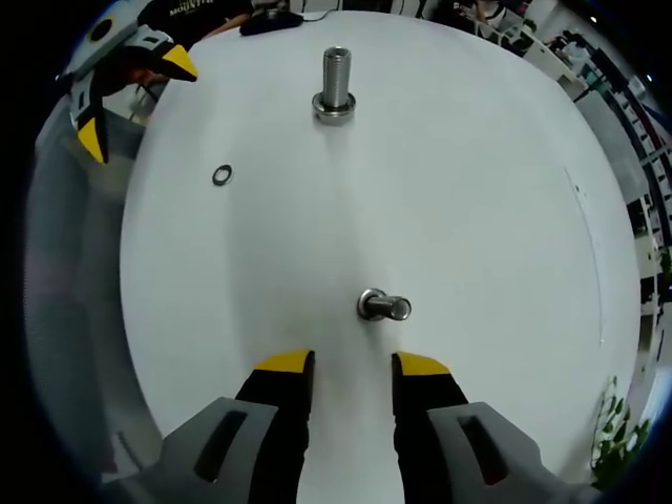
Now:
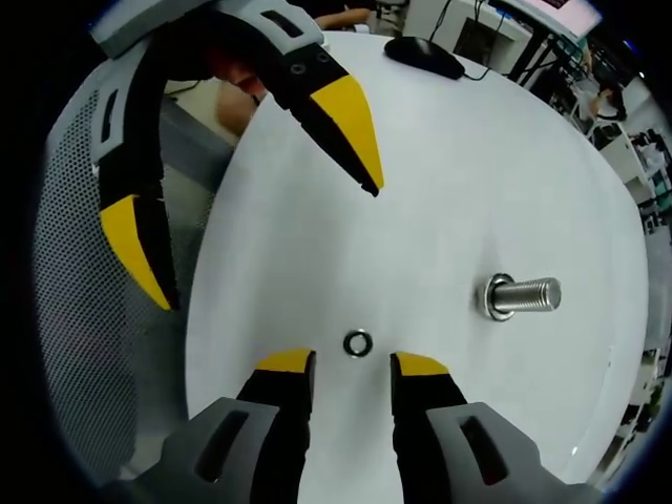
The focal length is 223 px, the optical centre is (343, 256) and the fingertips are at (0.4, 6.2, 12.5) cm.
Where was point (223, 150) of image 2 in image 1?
[137, 129]
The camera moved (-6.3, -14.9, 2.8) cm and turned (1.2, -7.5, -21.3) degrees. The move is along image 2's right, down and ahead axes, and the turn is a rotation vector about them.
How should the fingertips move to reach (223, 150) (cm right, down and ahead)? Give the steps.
Same point in image 1: (137, 129)
Lens distortion: too large to triangulate
Depth ≈ 16.0 cm
Right of the camera ≈ -10.6 cm
Down from the camera ≈ -9.3 cm
From the fingertips = (right, down, depth) - fingertips = (-10.6, -9.3, 16.0) - (0.4, 6.2, 12.5) = (-11.0, -15.5, 3.5) cm
Would closing now pinch that exact spot? no
